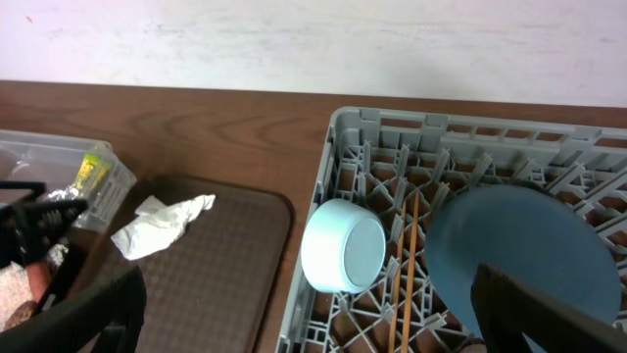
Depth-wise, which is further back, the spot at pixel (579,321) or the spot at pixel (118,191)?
The spot at pixel (118,191).
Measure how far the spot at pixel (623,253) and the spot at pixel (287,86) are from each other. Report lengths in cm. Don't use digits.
Fifty-eight centimetres.
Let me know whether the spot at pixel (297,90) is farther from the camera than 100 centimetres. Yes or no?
No.
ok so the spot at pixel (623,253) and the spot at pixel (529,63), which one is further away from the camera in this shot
The spot at pixel (529,63).
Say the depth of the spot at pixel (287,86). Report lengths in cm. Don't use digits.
Sixty-four centimetres.
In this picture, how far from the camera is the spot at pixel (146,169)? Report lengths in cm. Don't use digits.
Sixty centimetres.
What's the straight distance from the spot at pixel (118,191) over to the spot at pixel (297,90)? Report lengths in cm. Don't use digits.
Thirty-eight centimetres.
